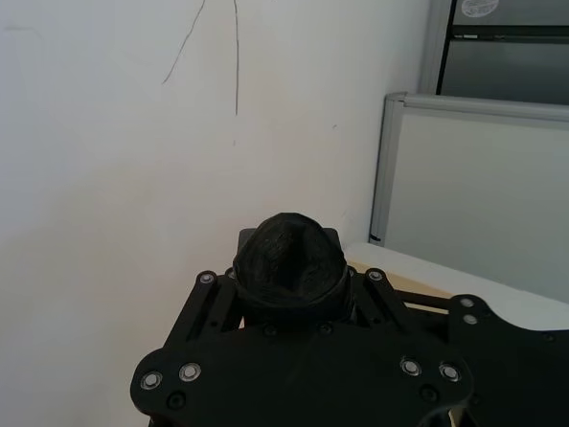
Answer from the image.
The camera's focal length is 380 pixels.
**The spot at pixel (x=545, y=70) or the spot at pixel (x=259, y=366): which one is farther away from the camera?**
The spot at pixel (x=545, y=70).

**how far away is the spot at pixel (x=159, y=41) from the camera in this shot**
About 21.9 centimeters.

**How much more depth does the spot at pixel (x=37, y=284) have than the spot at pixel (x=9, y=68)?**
About 3.7 centimeters.

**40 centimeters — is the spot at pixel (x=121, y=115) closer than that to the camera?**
Yes.

